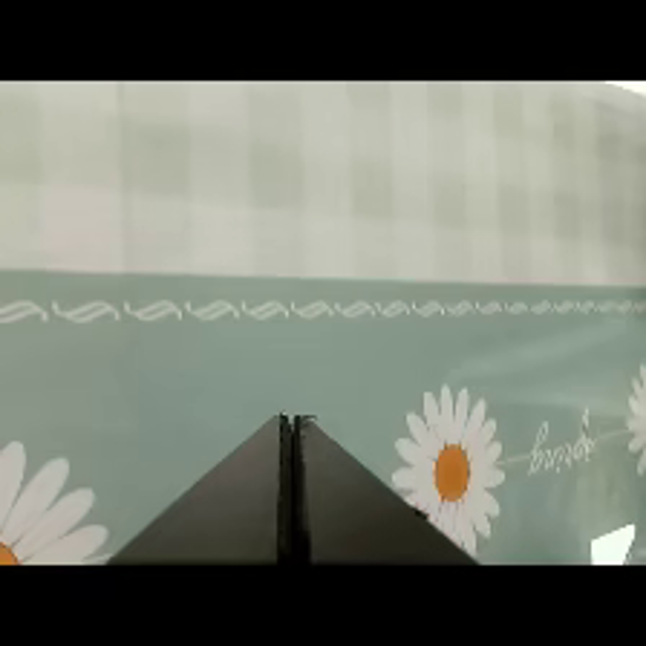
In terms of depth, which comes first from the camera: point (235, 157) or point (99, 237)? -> Point (99, 237).
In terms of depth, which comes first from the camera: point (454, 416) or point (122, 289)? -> Point (122, 289).
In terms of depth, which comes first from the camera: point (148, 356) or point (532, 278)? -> Point (148, 356).
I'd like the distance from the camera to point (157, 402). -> 34.8 centimetres.
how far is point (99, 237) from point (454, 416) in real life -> 27.5 centimetres.
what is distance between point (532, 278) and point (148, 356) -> 33.6 centimetres.
